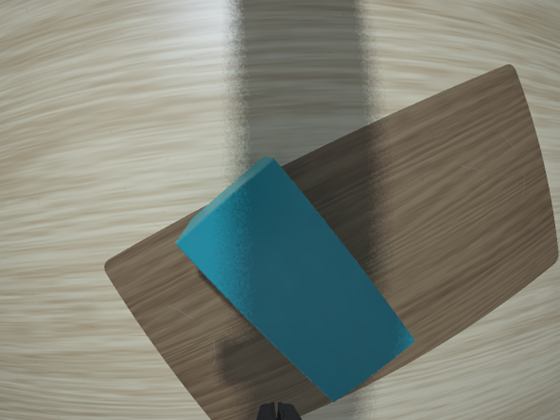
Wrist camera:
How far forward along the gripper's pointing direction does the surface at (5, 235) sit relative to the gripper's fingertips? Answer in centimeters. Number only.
15.9
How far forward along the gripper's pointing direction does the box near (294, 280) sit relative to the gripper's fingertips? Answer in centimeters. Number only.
9.4
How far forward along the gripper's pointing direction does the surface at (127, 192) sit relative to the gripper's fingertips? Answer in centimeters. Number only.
15.8
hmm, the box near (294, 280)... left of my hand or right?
right
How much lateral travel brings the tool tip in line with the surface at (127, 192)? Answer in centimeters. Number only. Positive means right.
-8.9
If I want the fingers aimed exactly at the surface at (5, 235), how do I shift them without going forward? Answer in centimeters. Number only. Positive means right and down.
(-20.2, -2.5)
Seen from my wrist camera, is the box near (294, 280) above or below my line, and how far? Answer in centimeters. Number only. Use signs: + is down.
-1.0
